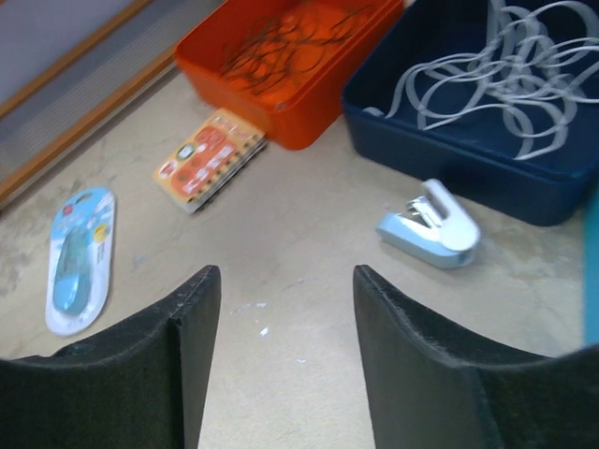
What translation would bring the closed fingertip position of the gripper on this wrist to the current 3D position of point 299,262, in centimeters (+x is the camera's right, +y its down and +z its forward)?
(0.4, 1.3, 17.9)

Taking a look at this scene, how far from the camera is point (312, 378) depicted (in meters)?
0.28

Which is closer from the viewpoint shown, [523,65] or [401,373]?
[401,373]

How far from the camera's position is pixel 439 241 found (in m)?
0.28

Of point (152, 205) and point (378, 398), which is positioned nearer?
point (378, 398)

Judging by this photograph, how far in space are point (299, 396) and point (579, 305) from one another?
0.19m

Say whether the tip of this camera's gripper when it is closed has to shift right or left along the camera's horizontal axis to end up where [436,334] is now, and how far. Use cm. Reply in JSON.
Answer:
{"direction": "right", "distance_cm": 3.3}

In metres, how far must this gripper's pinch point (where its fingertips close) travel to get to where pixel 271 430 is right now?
0.17

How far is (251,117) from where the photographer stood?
15.47 inches

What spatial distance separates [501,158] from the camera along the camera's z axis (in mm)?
257

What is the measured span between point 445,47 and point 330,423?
1.149 feet

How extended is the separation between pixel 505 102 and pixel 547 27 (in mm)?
84

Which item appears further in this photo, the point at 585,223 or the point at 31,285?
the point at 31,285

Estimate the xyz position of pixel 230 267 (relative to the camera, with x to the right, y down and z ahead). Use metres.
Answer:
(-0.059, 0.037, 0.344)

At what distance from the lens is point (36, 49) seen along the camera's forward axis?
1.852 feet

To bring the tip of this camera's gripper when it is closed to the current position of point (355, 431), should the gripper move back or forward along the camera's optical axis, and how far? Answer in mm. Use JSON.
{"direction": "forward", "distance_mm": 106}

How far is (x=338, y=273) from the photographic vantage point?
12.35 inches

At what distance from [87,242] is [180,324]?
0.36 m

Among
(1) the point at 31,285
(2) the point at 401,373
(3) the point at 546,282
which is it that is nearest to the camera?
(2) the point at 401,373

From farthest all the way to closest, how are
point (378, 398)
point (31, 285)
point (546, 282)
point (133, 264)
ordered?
point (31, 285), point (133, 264), point (546, 282), point (378, 398)

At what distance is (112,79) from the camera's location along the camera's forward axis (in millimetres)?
532

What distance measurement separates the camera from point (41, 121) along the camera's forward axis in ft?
1.74

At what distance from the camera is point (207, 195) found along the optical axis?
38.3 centimetres

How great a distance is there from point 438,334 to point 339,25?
0.45 metres

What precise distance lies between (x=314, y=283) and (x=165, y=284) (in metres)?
0.14

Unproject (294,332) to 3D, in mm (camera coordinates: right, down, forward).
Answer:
(-4, 80, 300)

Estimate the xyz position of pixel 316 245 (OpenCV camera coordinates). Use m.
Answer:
(0.014, 0.017, 0.331)
